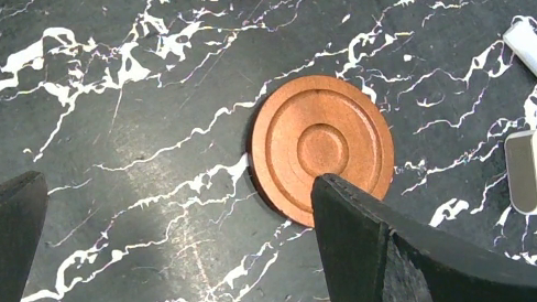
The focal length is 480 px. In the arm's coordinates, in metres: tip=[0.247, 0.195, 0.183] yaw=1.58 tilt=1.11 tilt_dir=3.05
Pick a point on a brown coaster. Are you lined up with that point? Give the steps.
Brown coaster: at (321, 132)
Going straight down, the gripper lands at: (133, 211)
Error right in the image ~ 0.134 m
Error up in the image ~ 0.055 m
Image right, in the arm's axes = (cos(yaw), sin(yaw)) = (cos(1.58), sin(1.58)) = (-0.009, 1.000)
Image up, in the arm's axes = (-sin(yaw), cos(yaw)) = (-1.000, -0.009)
Move = error right * image right + error up * image up = 0.134 * (-0.009, 1.000) + 0.055 * (-1.000, -0.009) = (-0.056, 0.134) m
New position = tip + move = (0.247, 0.195) + (-0.056, 0.134) = (0.191, 0.329) m
Distance to move = sqrt((-0.056)**2 + 0.134**2) = 0.145 m
Lined up (within 0.02 m)? 0.145 >= 0.02, so no
